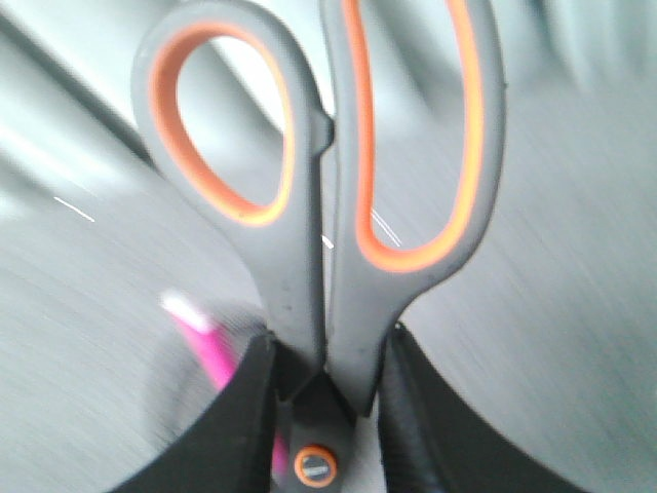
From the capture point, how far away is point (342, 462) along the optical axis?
0.379ft

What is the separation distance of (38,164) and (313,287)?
54.1cm

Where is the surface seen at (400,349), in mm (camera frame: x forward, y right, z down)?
(101, 14, 23)

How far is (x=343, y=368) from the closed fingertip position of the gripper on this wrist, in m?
0.011

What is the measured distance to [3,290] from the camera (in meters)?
0.519

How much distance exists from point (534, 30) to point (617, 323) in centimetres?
24.3

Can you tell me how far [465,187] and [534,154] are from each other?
31.5 centimetres

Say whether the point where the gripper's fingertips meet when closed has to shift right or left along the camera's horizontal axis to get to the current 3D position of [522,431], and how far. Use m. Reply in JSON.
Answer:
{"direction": "right", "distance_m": 0.107}

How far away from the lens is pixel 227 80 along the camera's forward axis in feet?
1.428

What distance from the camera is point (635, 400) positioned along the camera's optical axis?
0.277 m

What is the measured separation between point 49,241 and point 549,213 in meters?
0.483

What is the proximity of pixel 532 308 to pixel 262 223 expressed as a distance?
267mm

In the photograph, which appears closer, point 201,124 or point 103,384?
point 103,384

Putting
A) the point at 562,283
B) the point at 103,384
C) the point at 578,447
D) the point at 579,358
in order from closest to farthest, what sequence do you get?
the point at 578,447 < the point at 579,358 < the point at 562,283 < the point at 103,384

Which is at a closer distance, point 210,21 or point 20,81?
point 210,21

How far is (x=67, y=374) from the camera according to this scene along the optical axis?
42.9 cm

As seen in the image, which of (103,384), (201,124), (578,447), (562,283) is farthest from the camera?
(201,124)

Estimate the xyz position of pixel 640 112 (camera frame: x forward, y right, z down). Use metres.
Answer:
(0.368, 0.223, -0.090)

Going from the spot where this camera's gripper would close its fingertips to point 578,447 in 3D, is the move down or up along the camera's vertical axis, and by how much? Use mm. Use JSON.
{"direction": "down", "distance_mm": 83}

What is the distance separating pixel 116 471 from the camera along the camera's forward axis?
0.365 metres

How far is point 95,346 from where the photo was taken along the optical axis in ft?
1.423

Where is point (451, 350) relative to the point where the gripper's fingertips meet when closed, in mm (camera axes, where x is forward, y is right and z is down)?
(210, 76, 43)

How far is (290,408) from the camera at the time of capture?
4.42 inches

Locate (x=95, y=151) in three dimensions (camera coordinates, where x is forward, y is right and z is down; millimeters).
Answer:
(488, -228, -81)

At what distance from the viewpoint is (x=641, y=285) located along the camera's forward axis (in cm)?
30.7

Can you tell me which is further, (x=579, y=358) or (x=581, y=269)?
(x=581, y=269)

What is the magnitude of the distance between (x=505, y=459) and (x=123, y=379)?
0.398m
